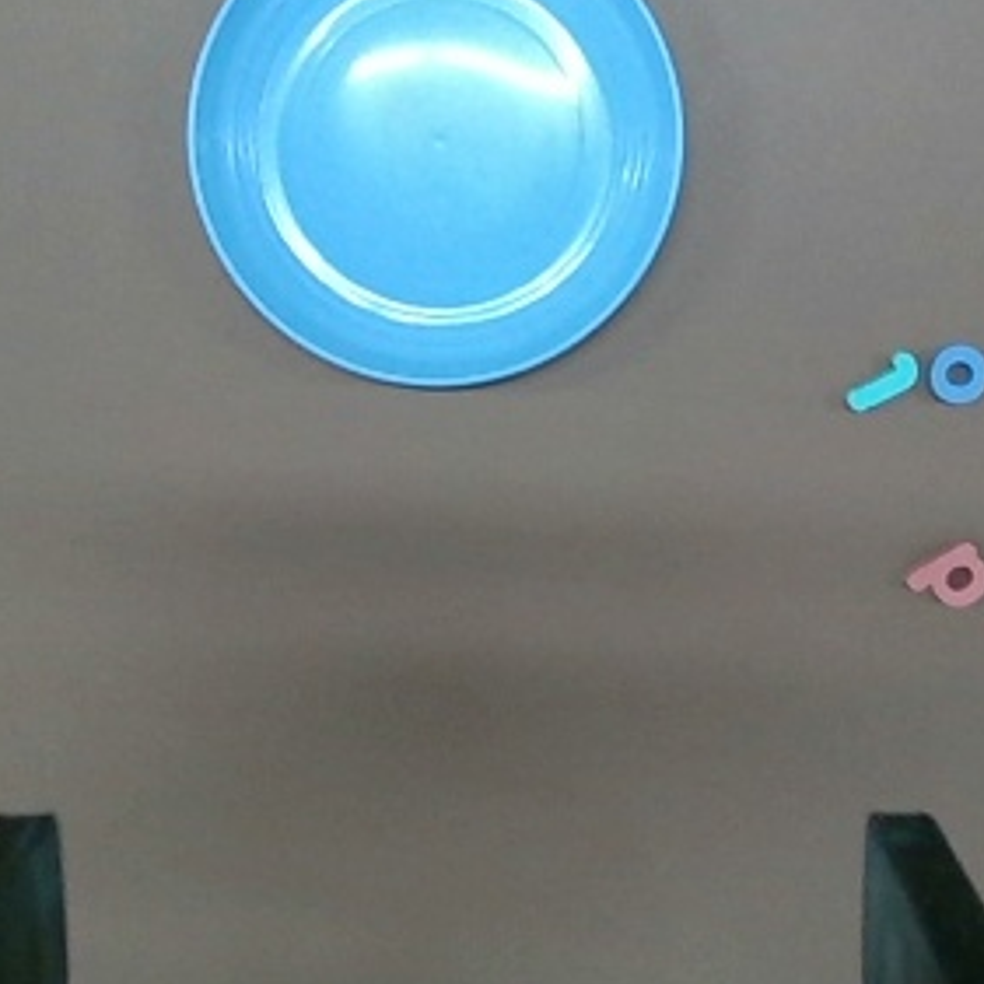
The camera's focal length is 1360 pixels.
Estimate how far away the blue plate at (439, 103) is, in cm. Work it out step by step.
Physical size: about 19.7 cm
Edges: (190, 136), (681, 136)
Apparent size = 681 - 190 = 491 px
Distance from the camera = focal length * physical size / apparent size = 1360 * 19.7 / 491 = 54.6 cm
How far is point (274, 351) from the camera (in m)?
0.57
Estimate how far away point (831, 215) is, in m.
0.57
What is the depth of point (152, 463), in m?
0.57
